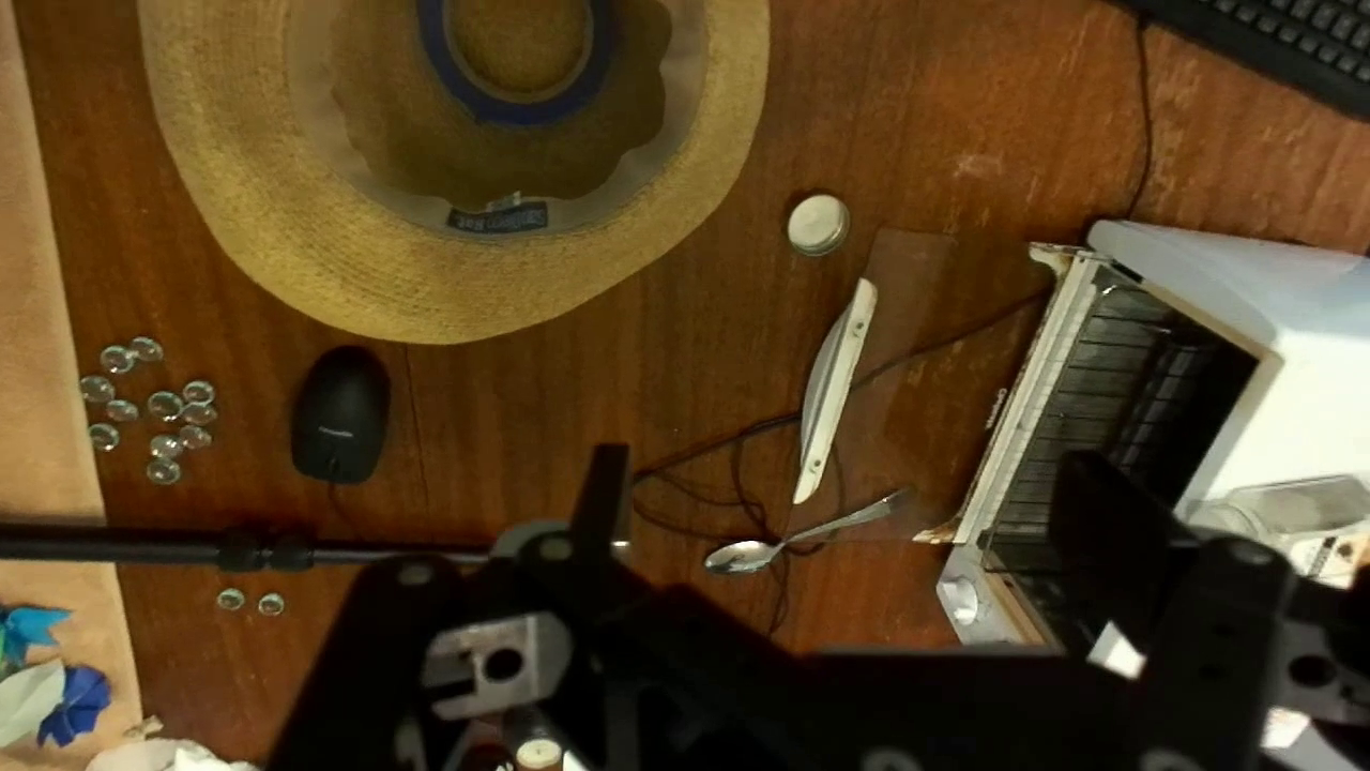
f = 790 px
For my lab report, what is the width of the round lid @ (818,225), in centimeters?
4.6 cm
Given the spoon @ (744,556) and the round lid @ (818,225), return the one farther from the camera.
The spoon
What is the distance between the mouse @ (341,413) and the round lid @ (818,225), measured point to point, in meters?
0.355 m
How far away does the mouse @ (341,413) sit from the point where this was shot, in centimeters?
54.1 cm
